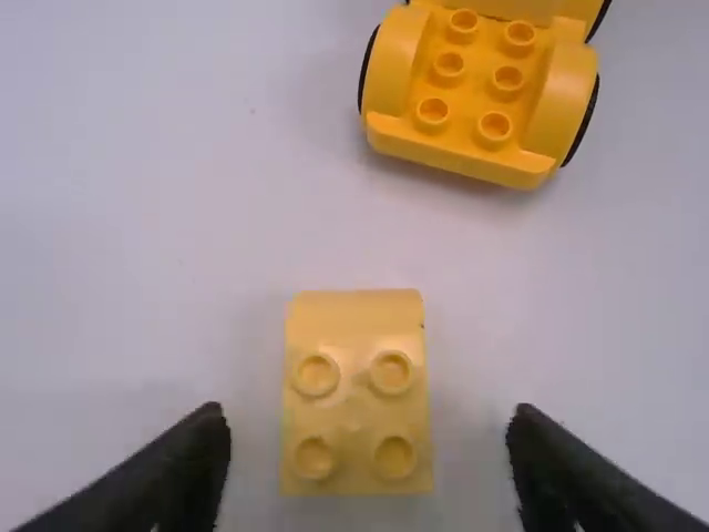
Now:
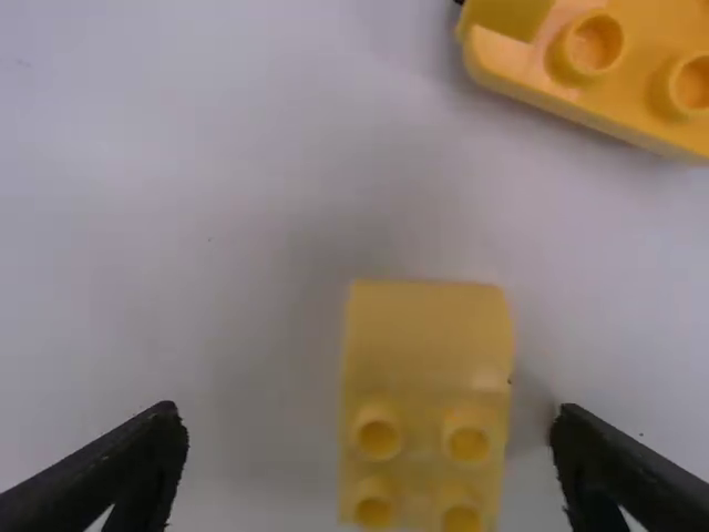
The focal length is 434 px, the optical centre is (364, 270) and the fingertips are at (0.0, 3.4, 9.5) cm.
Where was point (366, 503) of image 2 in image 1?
[307, 444]
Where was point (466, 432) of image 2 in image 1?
[391, 361]
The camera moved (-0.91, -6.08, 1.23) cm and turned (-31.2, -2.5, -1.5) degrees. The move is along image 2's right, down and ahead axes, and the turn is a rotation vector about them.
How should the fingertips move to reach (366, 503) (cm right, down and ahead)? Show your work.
Match in image 1: (307, 444)
Lens distortion: small
With the camera's turn undone = (307, 444) rotated by (31.2, 2.5, 1.5) degrees = (328, 197)
Parallax in y = 197 - 503 = -306 px
Pixels from centre = 197 - 270 = -73 px
Depth = (focal length · move down - pixels from centre · move ahead) / parallax = (434 · (-6.08) - (-73) · 1.23) / (-306) = (-2638.72 - (-89.79)) / (-306) = -2548.93 / (-306) = 8.3 cm
Right of the camera = (x - centre x) · depth / focal length = (366 - 364) · 8.3 / 434 = 0.0 cm
Down from the camera = (y - centre y) · depth / focal length = (503 - 270) · 8.3 / 434 = 4.5 cm
Offset = (right, down, depth) - fingertips = (0.0, 4.5, 8.3) - (0.0, 3.4, 9.5) = (0.0, 1.1, -1.2) cm
Between the fingers? yes
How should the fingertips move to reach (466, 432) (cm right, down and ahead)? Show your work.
Match in image 1: (391, 361)
Lens distortion: small
With the camera's turn undone = (391, 361) rotated by (31.2, 2.5, 1.5) degrees = (413, 118)
Parallax in y = 118 - 432 = -314 px
Pixels from centre = 118 - 270 = -152 px
Depth = (focal length · move down - pixels from centre · move ahead) / parallax = (434 · (-6.08) - (-152) · 1.23) / (-314) = (-2638.72 - (-186.96)) / (-314) = -2451.76 / (-314) = 7.8 cm
Right of the camera = (x - centre x) · depth / focal length = (466 - 364) · 7.8 / 434 = 1.8 cm
Down from the camera = (y - centre y) · depth / focal length = (432 - 270) · 7.8 / 434 = 2.9 cm
Offset = (right, down, depth) - fingertips = (1.8, 2.9, 7.8) - (0.0, 3.4, 9.5) = (1.8, -0.5, -1.7) cm
Between the fingers? maybe
